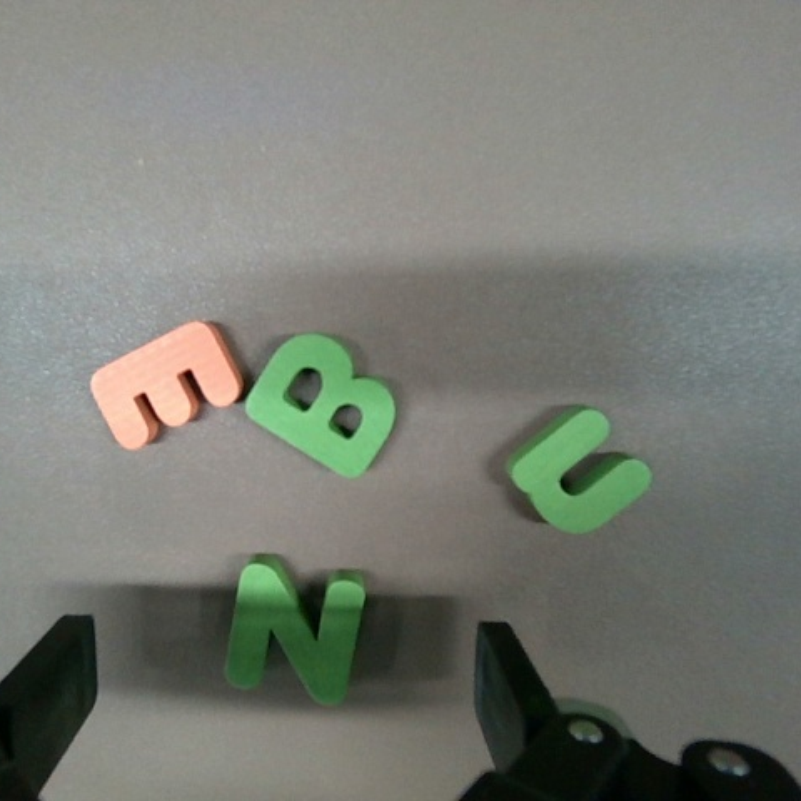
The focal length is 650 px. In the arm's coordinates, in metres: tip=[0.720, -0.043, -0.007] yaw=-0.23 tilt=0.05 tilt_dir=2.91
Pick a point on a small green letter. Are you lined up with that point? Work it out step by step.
Small green letter: at (267, 609)
Going straight down, the gripper lands at: (286, 652)
Error right in the picture: about -0.003 m
Error up in the picture: about 0.016 m
Picture right, in the arm's axes = (cos(yaw), sin(yaw)) = (cos(-0.23), sin(-0.23)) = (0.974, -0.228)
Picture up, in the arm's axes = (-sin(yaw), cos(yaw)) = (0.228, 0.974)
Move = error right * picture right + error up * picture up = -0.003 * (0.974, -0.228) + 0.016 * (0.228, 0.974) = (0.001, 0.016) m
Target = tip + move = (0.720, -0.043) + (0.001, 0.016) = (0.721, -0.027) m
Distance to move = sqrt(0.001^2 + 0.016^2) = 0.016 m
Lined up (within 0.02 m)? 0.016 < 0.02, so yes
